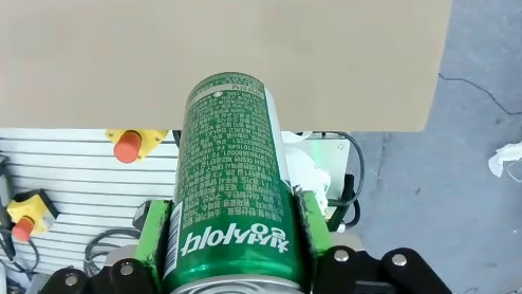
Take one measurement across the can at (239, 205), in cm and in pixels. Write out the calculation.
Real size: about 4.4 cm
Endpoints: (174, 205), (293, 205)
Size in the image = 293 - 174 = 119 px
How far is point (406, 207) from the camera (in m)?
1.696
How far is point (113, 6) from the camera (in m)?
0.398
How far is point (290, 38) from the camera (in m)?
0.415
